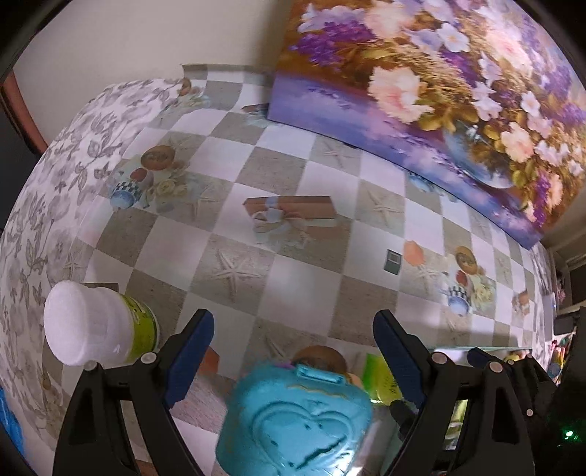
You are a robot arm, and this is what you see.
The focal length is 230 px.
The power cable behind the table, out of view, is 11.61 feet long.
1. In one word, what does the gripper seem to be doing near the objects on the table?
Reaching
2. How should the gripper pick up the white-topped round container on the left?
Close the fingers gently around its sides so that it isn't squashed or knocked over.
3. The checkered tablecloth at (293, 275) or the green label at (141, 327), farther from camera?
The checkered tablecloth
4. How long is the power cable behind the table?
The power cable is 11.61 feet long.
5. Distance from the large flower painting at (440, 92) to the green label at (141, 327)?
38.9 cm
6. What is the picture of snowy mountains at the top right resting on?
It shows flowers, not mountains.
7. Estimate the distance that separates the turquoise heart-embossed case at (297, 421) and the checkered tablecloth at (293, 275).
13.4 cm
